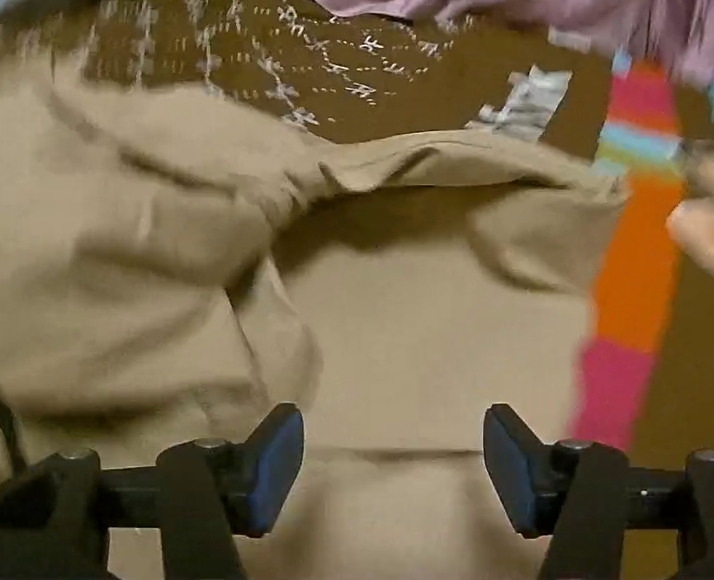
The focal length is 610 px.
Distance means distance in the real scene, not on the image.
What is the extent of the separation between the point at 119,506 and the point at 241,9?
763mm

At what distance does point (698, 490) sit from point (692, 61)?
1090 millimetres

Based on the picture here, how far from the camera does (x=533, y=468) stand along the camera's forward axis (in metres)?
0.096

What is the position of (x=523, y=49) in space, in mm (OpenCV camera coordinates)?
(222, -324, 763)

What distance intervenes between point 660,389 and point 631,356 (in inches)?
1.04

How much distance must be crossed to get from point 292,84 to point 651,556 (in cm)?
49.8

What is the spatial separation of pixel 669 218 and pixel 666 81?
44.3 cm

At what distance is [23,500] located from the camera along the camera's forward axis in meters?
0.076

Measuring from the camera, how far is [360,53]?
65.0 centimetres

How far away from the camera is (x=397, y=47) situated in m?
0.689

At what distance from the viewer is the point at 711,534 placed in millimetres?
62

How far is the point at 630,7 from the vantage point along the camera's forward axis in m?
0.938

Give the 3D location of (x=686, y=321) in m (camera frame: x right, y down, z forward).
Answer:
(0.194, 0.020, 0.328)

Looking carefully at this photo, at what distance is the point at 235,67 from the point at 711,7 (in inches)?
34.21

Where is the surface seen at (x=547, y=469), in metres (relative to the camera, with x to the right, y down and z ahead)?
(0.031, 0.030, 0.095)

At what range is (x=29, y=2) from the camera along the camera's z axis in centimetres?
68.8

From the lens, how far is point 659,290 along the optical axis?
35.3 centimetres

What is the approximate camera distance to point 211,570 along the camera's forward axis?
6.3 cm
